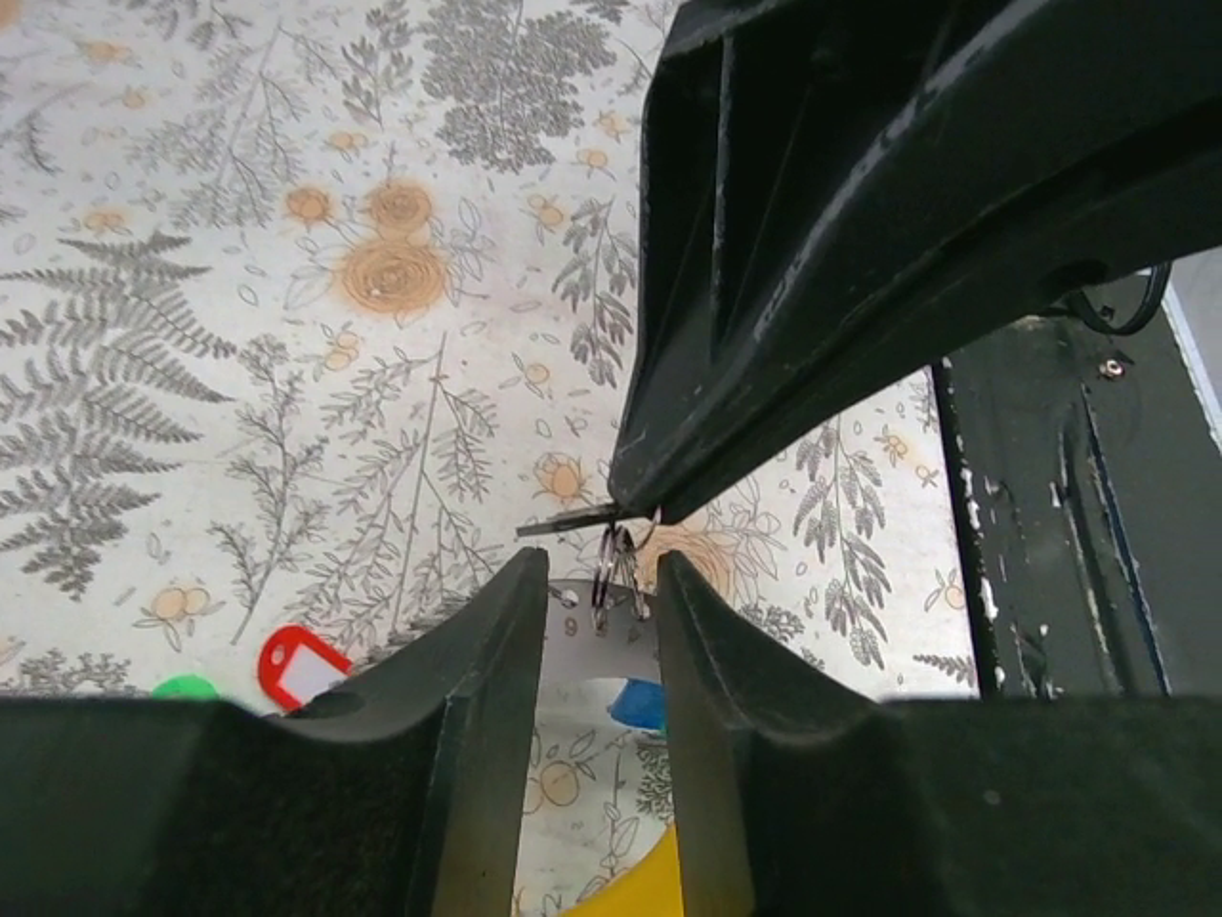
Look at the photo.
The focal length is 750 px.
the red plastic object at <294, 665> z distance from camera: 0.227 m.
